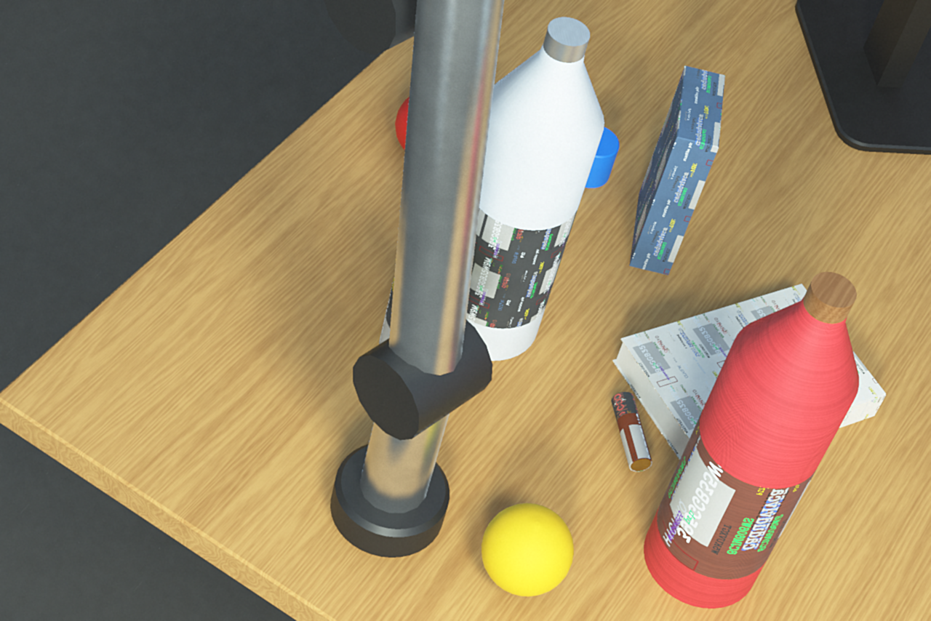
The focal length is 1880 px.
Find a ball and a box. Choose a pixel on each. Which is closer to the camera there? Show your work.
Ball: at (527, 550), depth ≈ 132.3 cm
Box: at (678, 169), depth ≈ 151.6 cm
Depths: 132.3 < 151.6
Closer: ball
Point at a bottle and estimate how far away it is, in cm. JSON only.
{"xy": [532, 186], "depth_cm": 136.0}
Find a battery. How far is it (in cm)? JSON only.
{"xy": [631, 431], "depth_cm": 146.5}
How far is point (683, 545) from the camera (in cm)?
135.2
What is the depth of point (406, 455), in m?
1.30
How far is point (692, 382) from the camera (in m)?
1.49
